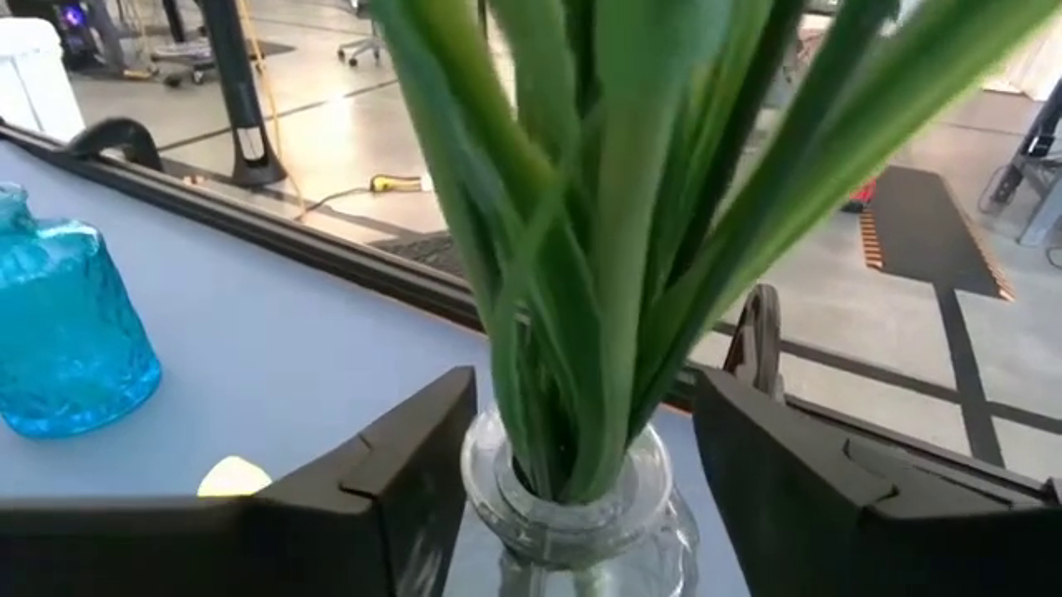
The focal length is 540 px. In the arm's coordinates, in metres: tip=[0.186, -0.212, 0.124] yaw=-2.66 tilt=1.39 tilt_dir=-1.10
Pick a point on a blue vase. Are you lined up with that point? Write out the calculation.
Blue vase: at (78, 364)
Going straight down, the gripper lands: below the picture
Error right in the picture ≈ -0.221 m
Error up in the picture ≈ 0.111 m
Picture right, in the arm's axes = (cos(yaw), sin(yaw)) = (cos(-2.66), sin(-2.66)) = (-0.886, -0.463)
Picture up, in the arm's axes = (-sin(yaw), cos(yaw)) = (0.463, -0.886)
Move = error right × picture right + error up × picture up = -0.221 × (-0.886, -0.463) + 0.111 × (0.463, -0.886) = (0.247, 0.004) m
New position = tip + move = (0.186, -0.212) + (0.247, 0.004) = (0.433, -0.208) m
Distance to move = √(0.247² + 0.004²) = 0.247 m
Lined up (within 0.02 m)? 0.247 ≥ 0.02, so no
